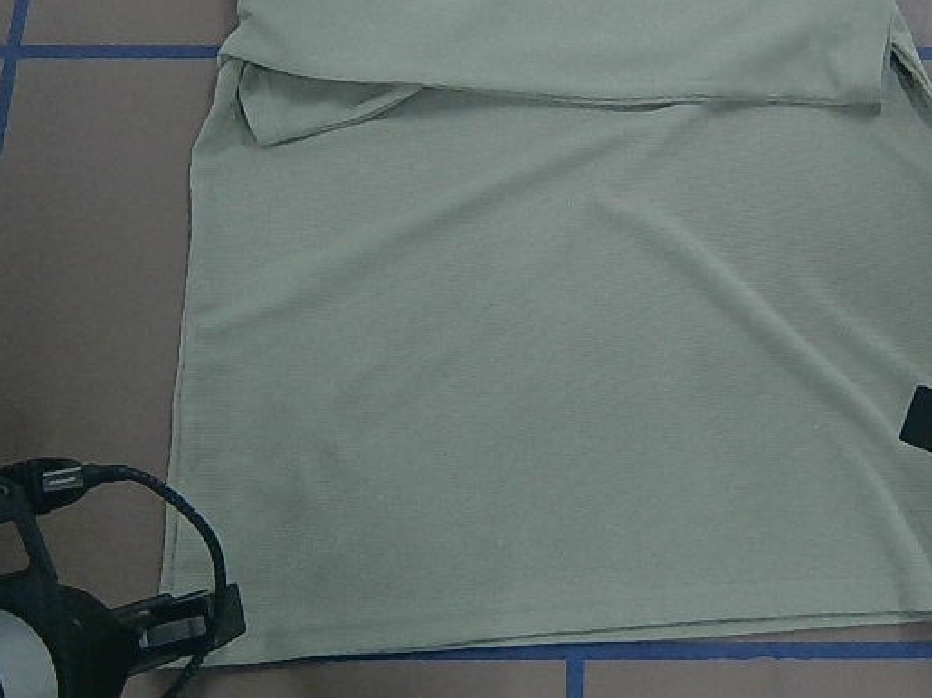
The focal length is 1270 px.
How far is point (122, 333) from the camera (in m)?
0.823
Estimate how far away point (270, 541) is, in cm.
77.4
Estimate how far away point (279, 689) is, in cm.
74.6
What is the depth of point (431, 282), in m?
0.832
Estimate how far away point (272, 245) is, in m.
0.847
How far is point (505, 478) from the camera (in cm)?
79.2
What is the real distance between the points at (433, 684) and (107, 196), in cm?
38.9
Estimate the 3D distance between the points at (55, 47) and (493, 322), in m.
0.376
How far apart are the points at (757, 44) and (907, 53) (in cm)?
10.8
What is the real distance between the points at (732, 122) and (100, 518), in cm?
48.2
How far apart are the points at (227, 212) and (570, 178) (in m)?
0.232
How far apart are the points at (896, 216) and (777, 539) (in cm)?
23.1
